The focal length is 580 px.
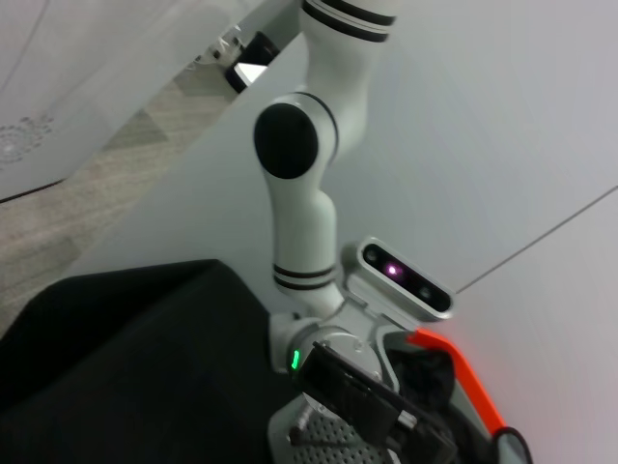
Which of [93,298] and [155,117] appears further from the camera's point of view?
[155,117]

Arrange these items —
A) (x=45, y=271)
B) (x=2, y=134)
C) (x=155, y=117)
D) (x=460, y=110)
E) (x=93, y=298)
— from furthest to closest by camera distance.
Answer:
(x=155, y=117), (x=45, y=271), (x=93, y=298), (x=460, y=110), (x=2, y=134)

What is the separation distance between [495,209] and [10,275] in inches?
50.94

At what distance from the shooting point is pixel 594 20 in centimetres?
69.3

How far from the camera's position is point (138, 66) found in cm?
27.4

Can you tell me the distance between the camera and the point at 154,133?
2.754m

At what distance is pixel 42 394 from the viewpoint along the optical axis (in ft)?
1.678

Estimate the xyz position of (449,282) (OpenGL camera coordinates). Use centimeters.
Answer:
(18.5, -6.7, -80.9)

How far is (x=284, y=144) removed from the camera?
477mm

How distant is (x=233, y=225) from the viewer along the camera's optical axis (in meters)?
0.877

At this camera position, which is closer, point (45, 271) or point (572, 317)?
point (572, 317)

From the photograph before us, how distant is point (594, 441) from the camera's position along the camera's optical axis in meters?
0.802

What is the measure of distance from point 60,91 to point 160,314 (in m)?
0.481

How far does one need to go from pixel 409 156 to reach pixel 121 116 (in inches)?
20.69

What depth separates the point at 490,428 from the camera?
0.801m

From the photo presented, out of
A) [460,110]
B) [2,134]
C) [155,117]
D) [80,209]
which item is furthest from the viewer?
[155,117]

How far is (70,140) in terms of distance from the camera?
0.957 feet

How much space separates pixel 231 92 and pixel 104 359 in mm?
3711

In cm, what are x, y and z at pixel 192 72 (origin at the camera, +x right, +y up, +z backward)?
(-78.4, 103.8, -376.0)

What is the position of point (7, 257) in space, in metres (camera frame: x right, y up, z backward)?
(-0.820, -0.062, -1.573)

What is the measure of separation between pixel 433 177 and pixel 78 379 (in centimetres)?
49.1

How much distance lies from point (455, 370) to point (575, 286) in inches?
7.76

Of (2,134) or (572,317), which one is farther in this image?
(572,317)
